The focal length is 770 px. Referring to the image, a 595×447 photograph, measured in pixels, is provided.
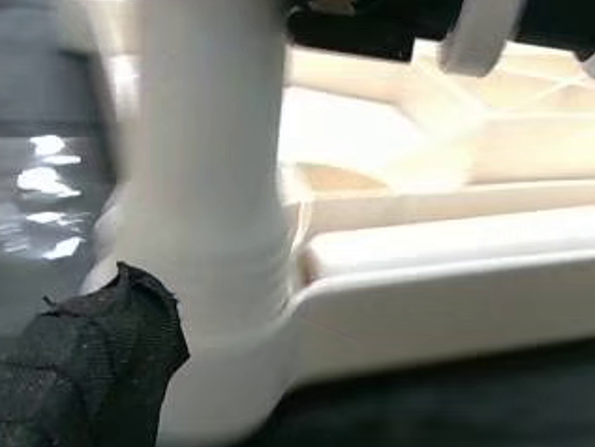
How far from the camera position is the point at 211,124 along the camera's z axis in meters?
0.17

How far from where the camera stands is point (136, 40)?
172mm

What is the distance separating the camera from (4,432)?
6.7 cm

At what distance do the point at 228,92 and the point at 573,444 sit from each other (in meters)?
0.15

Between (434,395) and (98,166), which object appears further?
(98,166)

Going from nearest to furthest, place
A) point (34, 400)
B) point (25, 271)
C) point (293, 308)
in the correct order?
1. point (34, 400)
2. point (293, 308)
3. point (25, 271)

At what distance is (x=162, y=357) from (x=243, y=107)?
0.282 ft

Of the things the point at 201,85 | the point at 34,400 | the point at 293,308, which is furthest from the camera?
the point at 293,308

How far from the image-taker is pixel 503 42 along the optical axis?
0.15m

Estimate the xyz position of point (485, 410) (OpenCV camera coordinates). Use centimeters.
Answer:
(5.9, 5.8, 23.4)

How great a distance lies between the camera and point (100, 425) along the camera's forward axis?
7.8cm

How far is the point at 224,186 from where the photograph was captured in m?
0.18

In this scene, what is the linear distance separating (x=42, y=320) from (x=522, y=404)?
0.19 m

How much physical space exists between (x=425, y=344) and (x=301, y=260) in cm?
4.8

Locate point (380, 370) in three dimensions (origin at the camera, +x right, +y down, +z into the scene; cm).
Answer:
(2.7, 4.7, 24.2)

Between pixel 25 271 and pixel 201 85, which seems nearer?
pixel 201 85

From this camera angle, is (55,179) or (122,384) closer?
(122,384)

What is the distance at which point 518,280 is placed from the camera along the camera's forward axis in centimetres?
23.0

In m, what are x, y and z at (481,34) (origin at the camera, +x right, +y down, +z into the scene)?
(0.037, -0.038, 0.149)

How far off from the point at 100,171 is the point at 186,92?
0.19 meters

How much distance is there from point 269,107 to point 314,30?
0.078ft

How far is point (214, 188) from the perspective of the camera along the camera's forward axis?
18.4cm

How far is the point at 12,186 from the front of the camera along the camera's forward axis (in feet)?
1.08
